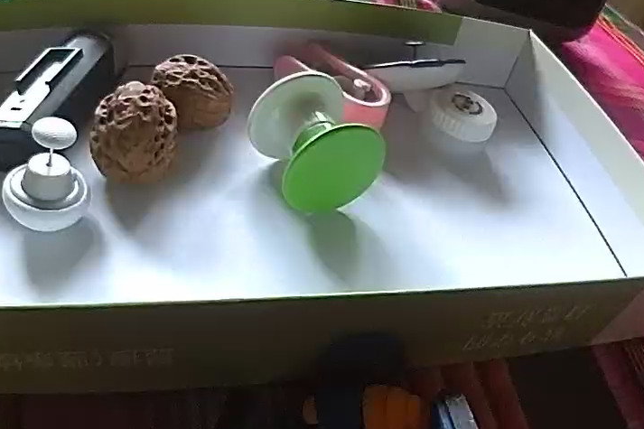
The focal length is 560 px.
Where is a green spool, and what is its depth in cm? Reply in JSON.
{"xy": [319, 152], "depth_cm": 15.2}
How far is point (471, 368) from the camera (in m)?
0.150
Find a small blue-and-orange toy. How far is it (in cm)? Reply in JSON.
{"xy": [373, 400], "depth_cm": 12.4}
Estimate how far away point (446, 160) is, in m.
0.208
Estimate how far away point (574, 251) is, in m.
0.192
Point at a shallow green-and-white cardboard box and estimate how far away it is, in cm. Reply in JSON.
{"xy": [572, 323], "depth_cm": 14.7}
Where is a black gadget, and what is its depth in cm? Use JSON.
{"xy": [48, 93], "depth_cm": 15.4}
